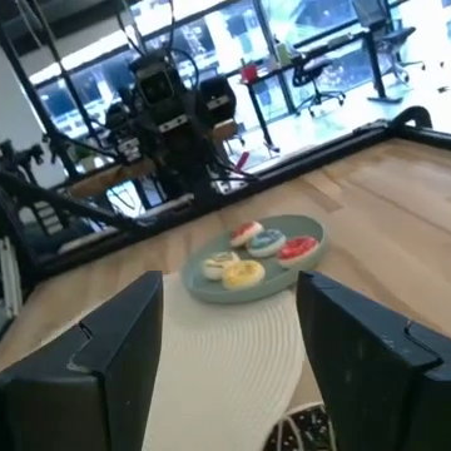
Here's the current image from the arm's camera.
Can you tell how far the tiny red donut at [300, 244] is from the camera?
A) 20 cm
B) 30 cm
C) 46 cm
C
Horizontal alignment with the tiny red donut at [300, 244] requires moving which way, left or right?
A) left
B) right
B
